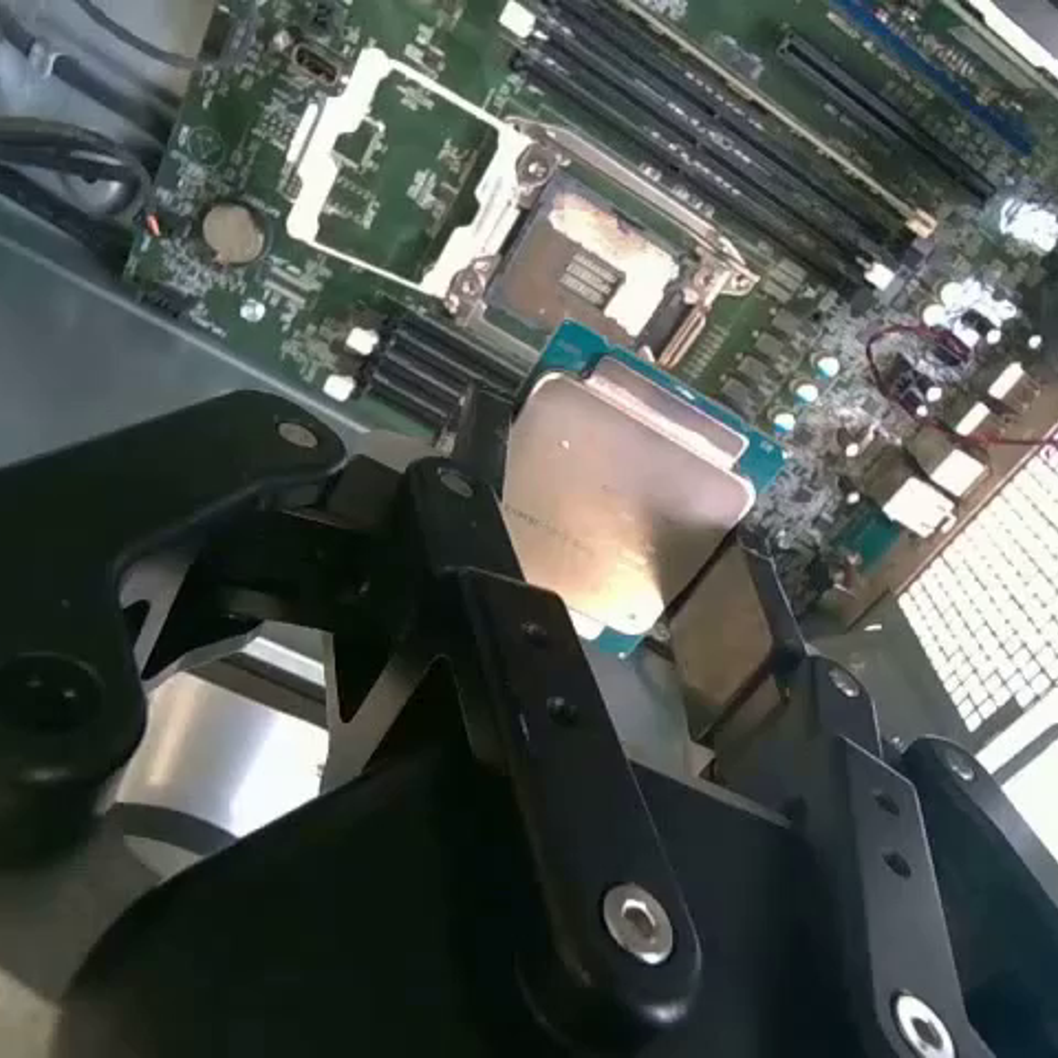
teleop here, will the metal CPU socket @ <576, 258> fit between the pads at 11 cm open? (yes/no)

yes

